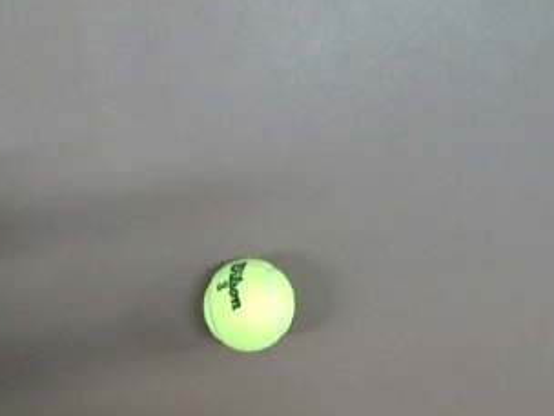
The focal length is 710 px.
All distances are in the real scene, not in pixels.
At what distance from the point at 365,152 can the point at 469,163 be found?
81 millimetres

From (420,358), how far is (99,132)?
31.3 centimetres

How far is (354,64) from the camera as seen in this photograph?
536mm

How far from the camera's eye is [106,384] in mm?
573

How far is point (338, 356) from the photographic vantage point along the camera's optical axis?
0.57 m

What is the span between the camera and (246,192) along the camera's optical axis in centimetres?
55.0

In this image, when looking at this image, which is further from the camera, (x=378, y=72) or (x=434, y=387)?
(x=434, y=387)

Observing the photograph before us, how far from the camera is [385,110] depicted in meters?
0.54

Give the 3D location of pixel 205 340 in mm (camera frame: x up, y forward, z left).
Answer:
(-108, 569, 59)

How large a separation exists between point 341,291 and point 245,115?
157 millimetres

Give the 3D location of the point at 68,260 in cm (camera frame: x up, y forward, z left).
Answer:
(-4.2, 55.5, 16.5)

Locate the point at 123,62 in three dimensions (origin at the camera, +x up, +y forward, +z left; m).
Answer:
(0.106, 0.531, 0.114)

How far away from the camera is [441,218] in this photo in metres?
0.56

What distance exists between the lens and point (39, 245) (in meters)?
0.55

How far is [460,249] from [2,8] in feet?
1.28

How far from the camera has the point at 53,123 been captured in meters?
0.54

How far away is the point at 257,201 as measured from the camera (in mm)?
551

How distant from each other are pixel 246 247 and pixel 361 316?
10.9 cm

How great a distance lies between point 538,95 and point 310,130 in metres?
0.17

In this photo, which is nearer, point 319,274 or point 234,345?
point 234,345

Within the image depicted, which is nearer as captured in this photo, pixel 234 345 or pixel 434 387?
pixel 234 345
